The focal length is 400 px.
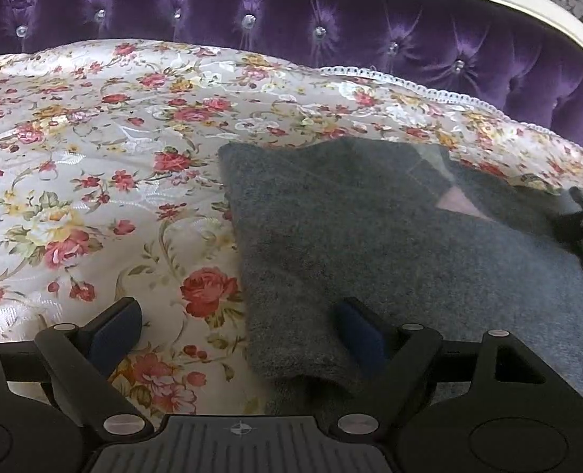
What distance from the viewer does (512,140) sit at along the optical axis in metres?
0.380

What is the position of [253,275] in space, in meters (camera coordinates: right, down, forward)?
(-0.014, 0.014, 0.144)

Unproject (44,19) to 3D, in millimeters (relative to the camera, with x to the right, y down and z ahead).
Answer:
(-288, -261, 353)

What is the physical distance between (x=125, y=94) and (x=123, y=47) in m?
0.083

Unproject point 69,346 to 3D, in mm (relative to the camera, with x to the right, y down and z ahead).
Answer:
(-52, 27, 81)

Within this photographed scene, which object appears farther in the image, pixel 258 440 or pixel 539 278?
pixel 539 278

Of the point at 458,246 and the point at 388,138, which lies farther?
the point at 388,138

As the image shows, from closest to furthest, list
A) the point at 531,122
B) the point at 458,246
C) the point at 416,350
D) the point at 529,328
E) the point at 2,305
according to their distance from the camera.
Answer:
the point at 416,350 < the point at 2,305 < the point at 529,328 < the point at 458,246 < the point at 531,122

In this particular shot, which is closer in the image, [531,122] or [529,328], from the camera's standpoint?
[529,328]

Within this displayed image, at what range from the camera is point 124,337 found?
115 mm

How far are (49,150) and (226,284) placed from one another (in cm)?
13.9

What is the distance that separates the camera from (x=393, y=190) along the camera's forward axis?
0.717 feet

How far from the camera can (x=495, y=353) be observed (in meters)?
0.084

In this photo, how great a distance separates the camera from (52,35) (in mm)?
368

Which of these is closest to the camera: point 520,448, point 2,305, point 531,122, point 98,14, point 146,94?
point 520,448

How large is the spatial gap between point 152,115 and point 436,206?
0.650 feet

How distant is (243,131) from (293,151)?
0.161ft

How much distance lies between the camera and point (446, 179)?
0.831 feet

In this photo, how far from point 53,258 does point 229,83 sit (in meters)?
0.240

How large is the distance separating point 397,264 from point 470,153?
0.219 m

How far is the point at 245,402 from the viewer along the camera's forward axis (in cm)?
12.1

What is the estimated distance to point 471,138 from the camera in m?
0.350

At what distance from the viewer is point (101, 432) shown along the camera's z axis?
5.7cm
